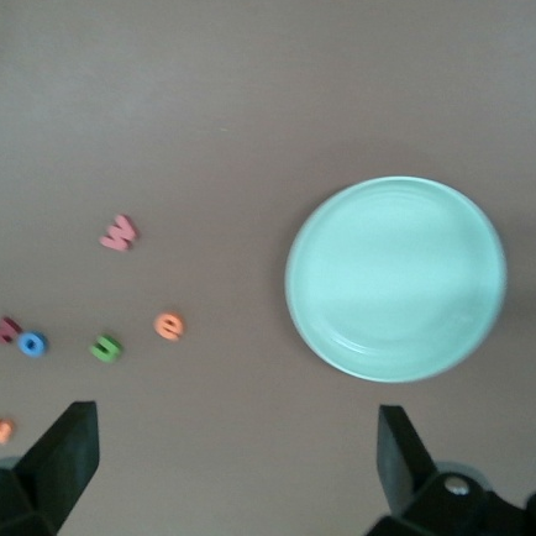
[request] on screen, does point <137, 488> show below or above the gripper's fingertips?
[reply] Point <137, 488> appears below the gripper's fingertips in the photo.
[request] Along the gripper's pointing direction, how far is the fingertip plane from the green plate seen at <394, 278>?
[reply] Around 29.6 cm to go.
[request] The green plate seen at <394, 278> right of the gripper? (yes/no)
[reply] yes
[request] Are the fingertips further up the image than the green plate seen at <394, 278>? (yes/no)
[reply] No.
